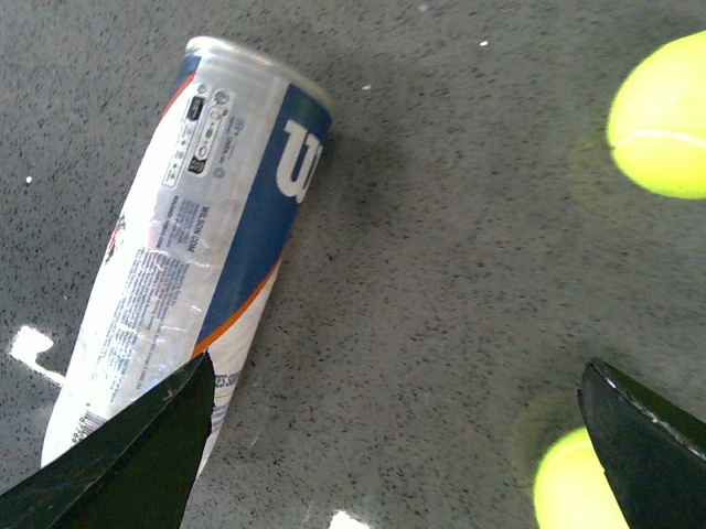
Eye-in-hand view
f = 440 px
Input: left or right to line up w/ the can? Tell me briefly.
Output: Left, I think.
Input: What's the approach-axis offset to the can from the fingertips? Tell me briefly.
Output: About 8.6 cm.
